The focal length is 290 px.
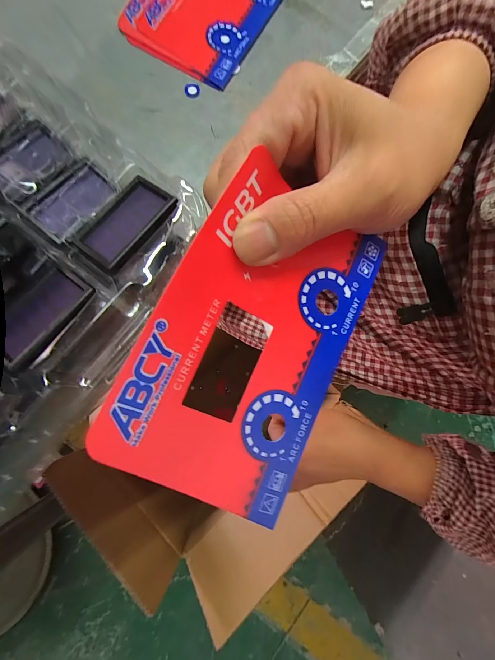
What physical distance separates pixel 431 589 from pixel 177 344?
0.598 meters

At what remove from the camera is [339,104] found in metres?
0.112

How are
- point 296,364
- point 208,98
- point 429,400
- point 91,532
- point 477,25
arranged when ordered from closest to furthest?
point 296,364
point 477,25
point 208,98
point 429,400
point 91,532

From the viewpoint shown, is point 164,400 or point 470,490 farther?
point 470,490

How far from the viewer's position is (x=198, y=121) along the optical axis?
8.81 inches

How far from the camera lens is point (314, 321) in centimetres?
13.1

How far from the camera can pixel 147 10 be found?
234mm

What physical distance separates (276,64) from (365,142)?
0.612ft

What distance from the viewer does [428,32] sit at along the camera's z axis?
0.161 metres

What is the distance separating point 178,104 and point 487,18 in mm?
194

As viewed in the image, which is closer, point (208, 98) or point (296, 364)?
point (296, 364)

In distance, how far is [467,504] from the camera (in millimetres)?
239

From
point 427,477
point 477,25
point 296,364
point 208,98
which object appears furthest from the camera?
point 427,477

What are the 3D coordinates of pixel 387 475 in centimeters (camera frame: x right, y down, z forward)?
(12.8, 13.4, 26.5)

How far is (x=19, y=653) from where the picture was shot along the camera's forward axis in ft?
2.646

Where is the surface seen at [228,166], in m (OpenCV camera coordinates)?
(-0.007, -0.062, 0.110)

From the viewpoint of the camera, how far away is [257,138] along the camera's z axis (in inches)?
4.20

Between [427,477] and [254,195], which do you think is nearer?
[254,195]

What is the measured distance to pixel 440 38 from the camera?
15.9cm

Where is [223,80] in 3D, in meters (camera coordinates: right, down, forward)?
(-0.019, -0.199, 0.230)

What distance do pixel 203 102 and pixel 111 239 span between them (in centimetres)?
17.1

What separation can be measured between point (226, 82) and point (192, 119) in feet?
0.145

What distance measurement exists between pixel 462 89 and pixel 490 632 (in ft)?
1.834
